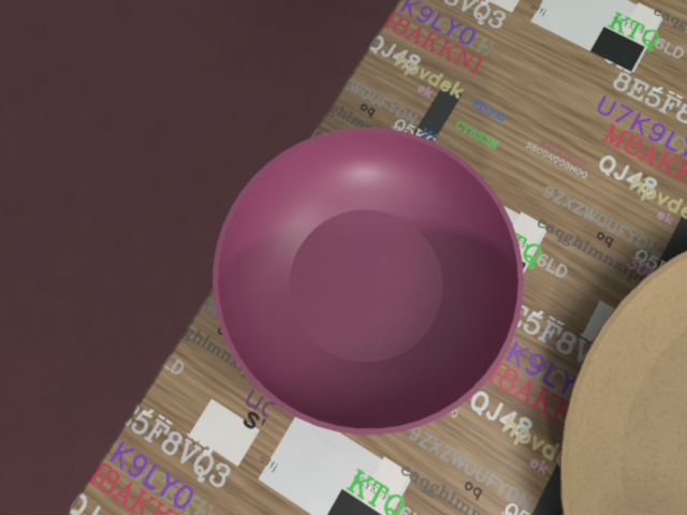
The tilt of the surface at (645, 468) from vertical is 90°.
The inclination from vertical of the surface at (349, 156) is 28°.
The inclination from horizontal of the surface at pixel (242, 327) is 65°.
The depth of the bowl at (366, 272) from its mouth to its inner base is 4.0 cm.
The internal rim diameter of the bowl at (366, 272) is 14.0 cm.
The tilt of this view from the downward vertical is 11°.
